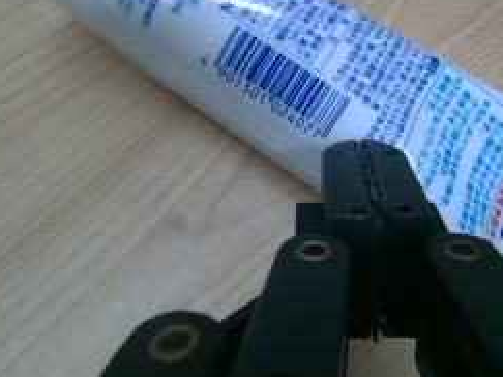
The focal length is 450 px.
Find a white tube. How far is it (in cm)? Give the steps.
Position in the image: (301, 75)
Edges: (255, 144), (334, 1)
Span in pixels = √((334 − 255)² + (144 − 1)²) = 163 px
Physical span ≈ 4.3 cm
Distance from the camera = focal length × physical span / span in pixels = 450 × 4.3 / 163 = 11.9 cm
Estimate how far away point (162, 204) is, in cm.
12.1
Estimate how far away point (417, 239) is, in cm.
7.7
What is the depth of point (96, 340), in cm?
10.7
